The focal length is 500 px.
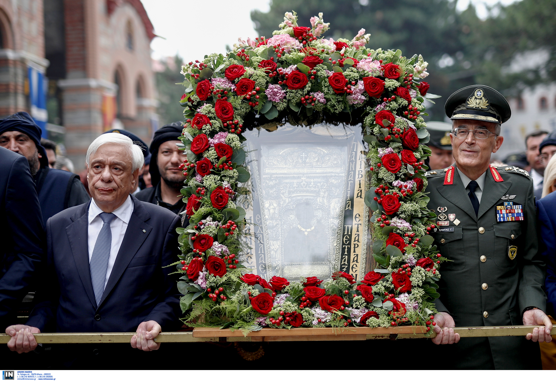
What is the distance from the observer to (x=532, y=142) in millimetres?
5715

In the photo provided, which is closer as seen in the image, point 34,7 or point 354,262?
point 354,262

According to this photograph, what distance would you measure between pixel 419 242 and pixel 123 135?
1.86 m

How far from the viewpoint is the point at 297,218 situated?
307 centimetres

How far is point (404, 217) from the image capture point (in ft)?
9.15

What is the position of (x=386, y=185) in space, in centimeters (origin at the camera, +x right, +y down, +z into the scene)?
(63, -3, 290)

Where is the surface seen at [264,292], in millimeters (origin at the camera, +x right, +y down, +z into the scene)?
(-74, 560, 2725)

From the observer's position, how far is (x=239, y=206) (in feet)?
9.73

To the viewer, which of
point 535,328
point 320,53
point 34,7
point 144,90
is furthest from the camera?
point 144,90

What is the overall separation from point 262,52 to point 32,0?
11.5 metres

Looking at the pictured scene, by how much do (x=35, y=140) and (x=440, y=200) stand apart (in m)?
3.01

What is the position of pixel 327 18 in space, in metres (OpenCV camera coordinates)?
(2.77, -9.57, 27.50)

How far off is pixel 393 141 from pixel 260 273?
1.11 meters

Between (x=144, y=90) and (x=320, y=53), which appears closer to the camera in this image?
(x=320, y=53)

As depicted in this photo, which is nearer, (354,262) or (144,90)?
(354,262)

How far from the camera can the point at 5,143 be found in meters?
3.81

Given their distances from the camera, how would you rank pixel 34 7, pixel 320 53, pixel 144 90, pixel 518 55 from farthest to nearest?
pixel 518 55
pixel 144 90
pixel 34 7
pixel 320 53

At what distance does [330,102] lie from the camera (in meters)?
3.03

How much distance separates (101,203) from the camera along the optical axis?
275cm

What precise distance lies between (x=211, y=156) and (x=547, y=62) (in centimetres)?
2563

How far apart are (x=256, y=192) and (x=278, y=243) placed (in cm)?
35

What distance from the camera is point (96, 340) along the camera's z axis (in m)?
2.53

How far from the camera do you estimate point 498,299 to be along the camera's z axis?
2.82m
